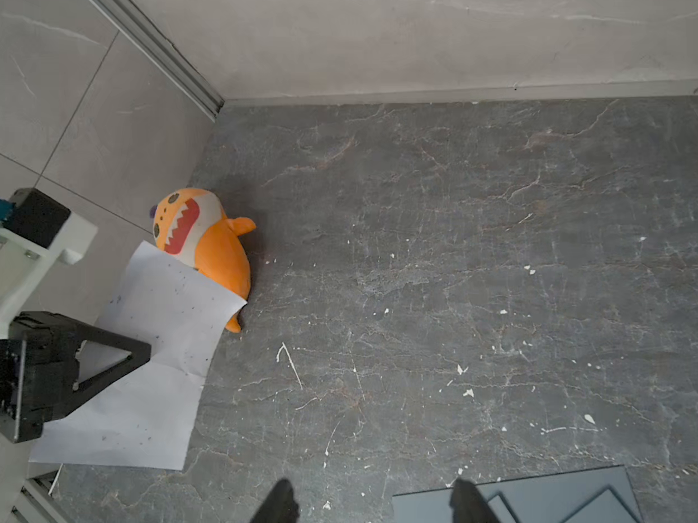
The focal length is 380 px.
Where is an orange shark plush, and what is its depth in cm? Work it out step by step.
Position in the image: (195, 231)
Endpoints: (159, 204), (246, 256)
Size in pixels = sqrt((246 - 159)**2 + (256 - 204)**2) = 101 px
Real size ~ 15.0 cm
Distance from the camera = focal length * real size / size in pixels = 380 * 15.0 / 101 = 56.4 cm
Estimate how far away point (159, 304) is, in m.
0.334
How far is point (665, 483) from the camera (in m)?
0.315
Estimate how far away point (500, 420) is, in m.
0.377
